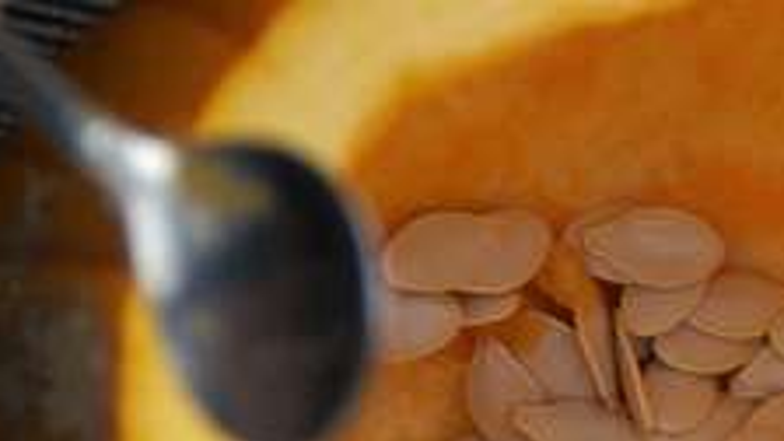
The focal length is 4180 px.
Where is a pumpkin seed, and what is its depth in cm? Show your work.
Pixel: (467, 250)
Endpoints: (383, 260), (551, 243)
Apparent size = √((551 - 383)² + (260 - 243)²) = 169 px
Actual size ≈ 2.1 cm
Distance from the camera = focal length × actual size / apparent size = 4180 × 2.1 / 169 = 51.9 cm
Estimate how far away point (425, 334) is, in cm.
52.4
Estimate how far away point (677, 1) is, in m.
0.506
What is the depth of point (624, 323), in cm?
53.5
